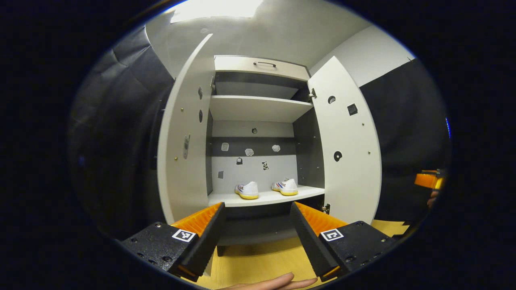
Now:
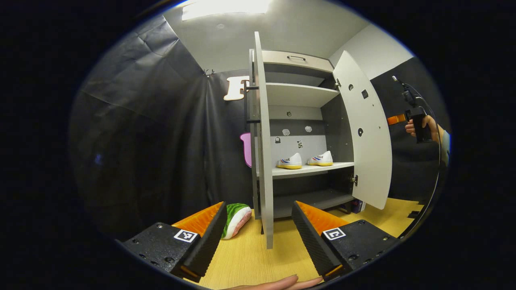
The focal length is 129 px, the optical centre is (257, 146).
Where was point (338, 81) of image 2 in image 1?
[313, 92]
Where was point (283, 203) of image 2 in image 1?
[242, 234]
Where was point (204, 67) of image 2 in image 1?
[174, 75]
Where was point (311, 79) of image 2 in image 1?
[282, 89]
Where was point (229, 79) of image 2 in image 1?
hidden
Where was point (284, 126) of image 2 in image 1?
[248, 145]
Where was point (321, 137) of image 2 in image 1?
[291, 157]
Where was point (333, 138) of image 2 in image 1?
[304, 159]
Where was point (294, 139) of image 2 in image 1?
[259, 160]
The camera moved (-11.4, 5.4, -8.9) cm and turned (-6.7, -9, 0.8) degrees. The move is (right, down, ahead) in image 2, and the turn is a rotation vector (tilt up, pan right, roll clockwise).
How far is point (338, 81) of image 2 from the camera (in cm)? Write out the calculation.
Same point in image 1: (313, 92)
Lens distortion: too large to triangulate
Depth by eye ≈ 53.7 cm
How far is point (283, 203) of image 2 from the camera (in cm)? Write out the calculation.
Same point in image 1: (242, 234)
Lens distortion: too large to triangulate
Depth by eye ≈ 55.3 cm
